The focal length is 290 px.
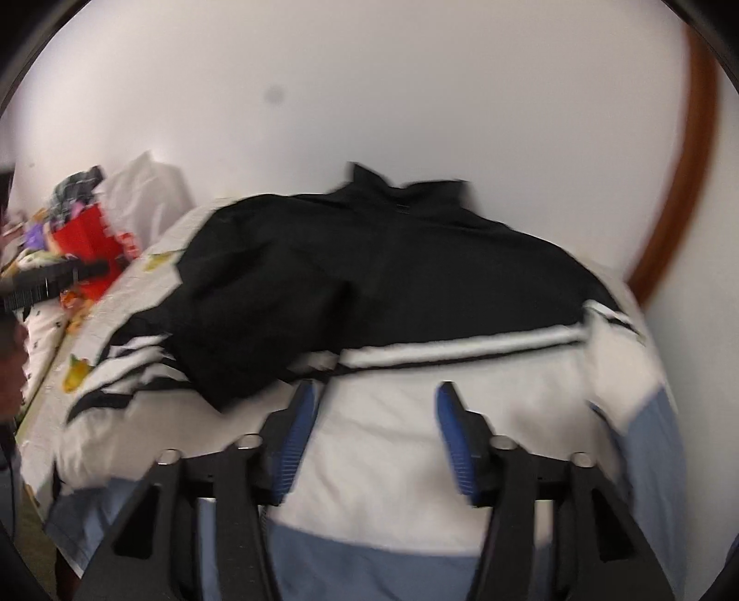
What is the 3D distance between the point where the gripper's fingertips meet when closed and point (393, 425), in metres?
0.108

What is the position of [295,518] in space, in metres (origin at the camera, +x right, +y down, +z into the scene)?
(-0.052, 0.140, 0.152)

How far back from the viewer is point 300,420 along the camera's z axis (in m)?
0.090

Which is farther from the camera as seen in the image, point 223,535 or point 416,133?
point 416,133

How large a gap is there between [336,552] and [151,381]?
0.233m

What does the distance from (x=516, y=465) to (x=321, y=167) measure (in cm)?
52.1

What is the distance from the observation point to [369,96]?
36.1cm

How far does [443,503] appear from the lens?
0.566 ft

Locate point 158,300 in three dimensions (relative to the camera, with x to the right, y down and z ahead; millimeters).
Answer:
(-305, -18, 324)

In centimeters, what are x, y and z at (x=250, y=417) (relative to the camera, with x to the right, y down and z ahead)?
(-10.1, 8.6, 21.0)

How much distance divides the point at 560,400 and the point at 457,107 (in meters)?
0.422

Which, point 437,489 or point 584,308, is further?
point 584,308

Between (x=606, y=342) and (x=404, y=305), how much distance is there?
0.783ft

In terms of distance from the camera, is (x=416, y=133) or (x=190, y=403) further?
(x=416, y=133)

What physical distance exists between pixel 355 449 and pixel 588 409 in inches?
9.31

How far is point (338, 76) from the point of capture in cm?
34.6

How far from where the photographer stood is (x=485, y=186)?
1.352ft

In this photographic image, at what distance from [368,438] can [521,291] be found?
26.9cm

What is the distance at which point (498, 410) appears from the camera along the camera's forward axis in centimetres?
23.0

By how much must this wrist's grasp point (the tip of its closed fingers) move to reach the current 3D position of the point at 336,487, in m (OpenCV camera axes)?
(-0.027, 0.087, 0.045)

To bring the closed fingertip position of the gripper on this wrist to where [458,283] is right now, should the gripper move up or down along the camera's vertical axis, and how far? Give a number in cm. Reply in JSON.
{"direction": "up", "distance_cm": 7.4}

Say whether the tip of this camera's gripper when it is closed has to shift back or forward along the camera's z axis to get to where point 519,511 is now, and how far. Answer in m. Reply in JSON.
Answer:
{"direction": "back", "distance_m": 0.082}

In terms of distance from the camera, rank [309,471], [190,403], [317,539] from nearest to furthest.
[317,539] → [309,471] → [190,403]

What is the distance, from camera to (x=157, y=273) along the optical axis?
36.5 centimetres

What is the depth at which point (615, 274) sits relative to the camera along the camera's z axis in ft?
1.390

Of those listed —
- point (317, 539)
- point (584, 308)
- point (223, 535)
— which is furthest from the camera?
point (584, 308)

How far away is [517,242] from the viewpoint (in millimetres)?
404
